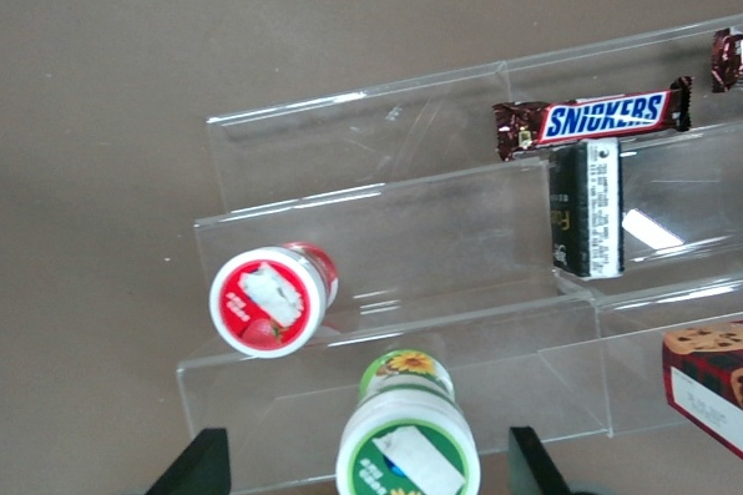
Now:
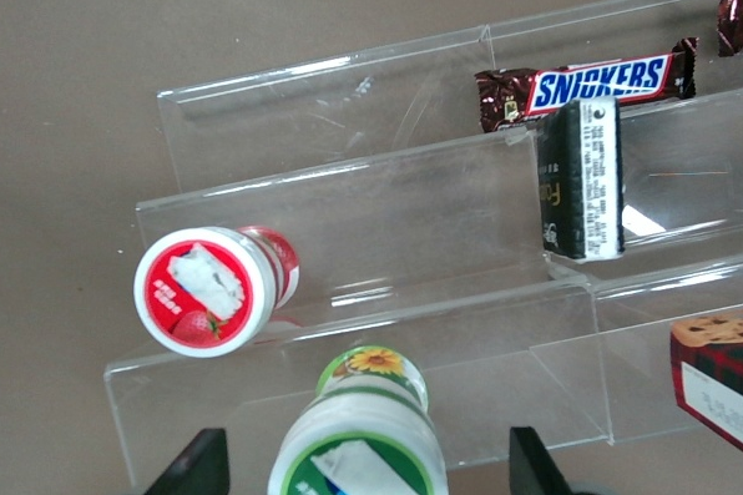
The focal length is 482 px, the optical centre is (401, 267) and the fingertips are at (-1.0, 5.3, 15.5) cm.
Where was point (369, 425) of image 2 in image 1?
[418, 414]
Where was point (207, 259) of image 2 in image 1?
[272, 276]
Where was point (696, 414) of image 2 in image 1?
[682, 411]
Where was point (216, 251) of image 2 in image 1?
[280, 269]
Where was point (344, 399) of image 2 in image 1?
[395, 394]
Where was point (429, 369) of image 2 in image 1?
[454, 369]
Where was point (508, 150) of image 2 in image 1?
[522, 177]
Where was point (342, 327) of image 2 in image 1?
[380, 333]
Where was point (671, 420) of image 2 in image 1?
[662, 416]
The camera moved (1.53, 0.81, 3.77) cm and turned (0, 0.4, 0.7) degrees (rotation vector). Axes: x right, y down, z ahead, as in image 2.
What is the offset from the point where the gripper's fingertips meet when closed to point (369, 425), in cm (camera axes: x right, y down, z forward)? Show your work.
Match in image 1: (418, 414)
Lens distortion: small
Corrected for the turn = (418, 414) rotated by (0, -0.4, -0.7) degrees = (416, 414)
Disparity in x = 416 - 369 = 47 px
Pixels from centre = 416 - 401 = 15 px
Depth = (focal length · move right - pixels from centre · move ahead) / disparity = (482 · 1.53 - 15 · 3.77) / 47 = (737.46 - 56.55) / 47 = 680.91 / 47 = 14.5 cm
Right of the camera = (x - centre x) · depth / focal length = (369 - 401) · 14.5 / 482 = -1.0 cm
Down from the camera = (y - centre y) · depth / focal length = (425 - 267) · 14.5 / 482 = 4.8 cm
Offset = (right, down, depth) - fingertips = (-1.0, 4.8, 14.5) - (-1.0, 5.3, 15.5) = (0.0, -0.5, -1.0) cm
Between the fingers? yes
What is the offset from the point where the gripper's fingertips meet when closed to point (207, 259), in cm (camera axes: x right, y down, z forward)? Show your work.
Match in image 1: (272, 276)
Lens distortion: small
Corrected for the turn = (272, 276) rotated by (0, -0.4, -0.7) degrees = (269, 278)
Disparity in x = 269 - 207 = 62 px
Pixels from centre = 269 - 401 = -132 px
Depth = (focal length · move right - pixels from centre · move ahead) / disparity = (482 · 1.53 - (-132) · 3.77) / 62 = (737.46 - (-497.64)) / 62 = 1235.1 / 62 = 19.9 cm
Right of the camera = (x - centre x) · depth / focal length = (207 - 401) · 19.9 / 482 = -8.0 cm
Down from the camera = (y - centre y) · depth / focal length = (259 - 267) · 19.9 / 482 = -0.3 cm
Offset = (right, down, depth) - fingertips = (-8.0, -0.3, 19.9) - (-1.0, 5.3, 15.5) = (-7.0, -5.6, 4.4) cm
Between the fingers? no
